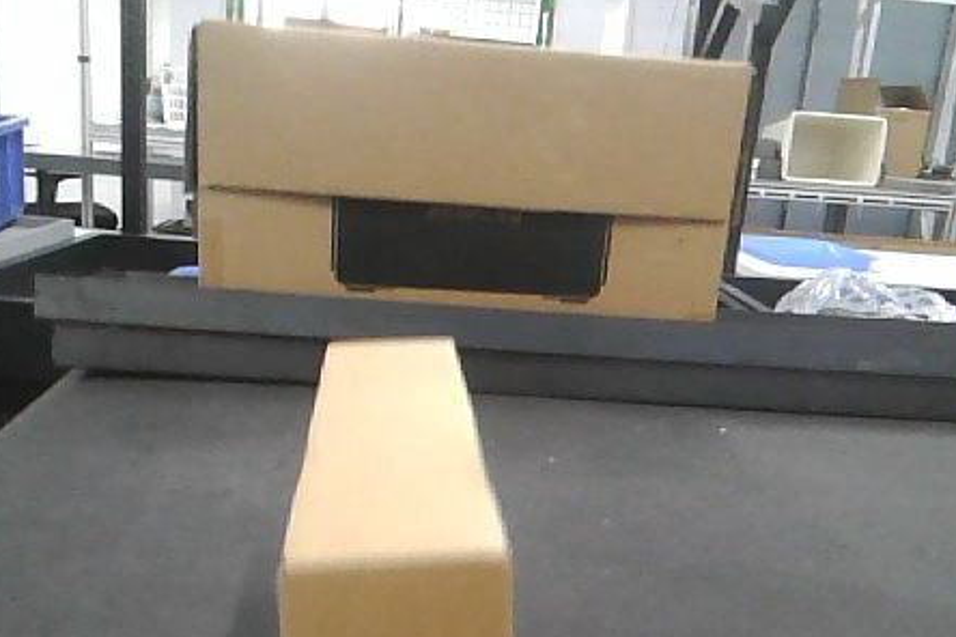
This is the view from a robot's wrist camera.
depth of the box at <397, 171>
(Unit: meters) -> 0.919 meters.
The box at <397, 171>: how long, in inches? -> I'd say 18.3 inches.
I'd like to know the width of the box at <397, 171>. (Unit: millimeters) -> roughly 217 millimeters
